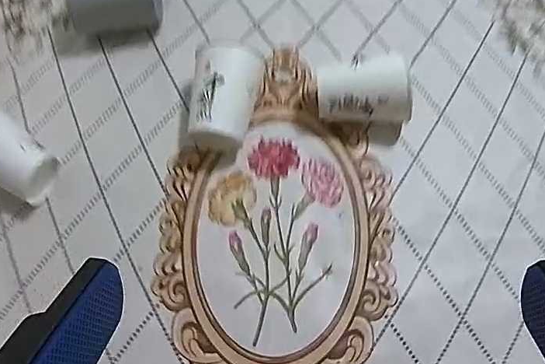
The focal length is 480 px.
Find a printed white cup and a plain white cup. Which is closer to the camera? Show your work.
Printed white cup: pixel (223, 99), depth ≈ 42.7 cm
Plain white cup: pixel (8, 156), depth ≈ 37.8 cm
Comparison: 37.8 < 42.7
Closer: plain white cup
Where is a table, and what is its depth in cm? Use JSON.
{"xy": [481, 220], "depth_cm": 45.0}
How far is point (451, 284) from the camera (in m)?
0.415
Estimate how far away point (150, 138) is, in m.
0.466
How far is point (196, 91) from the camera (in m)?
0.436
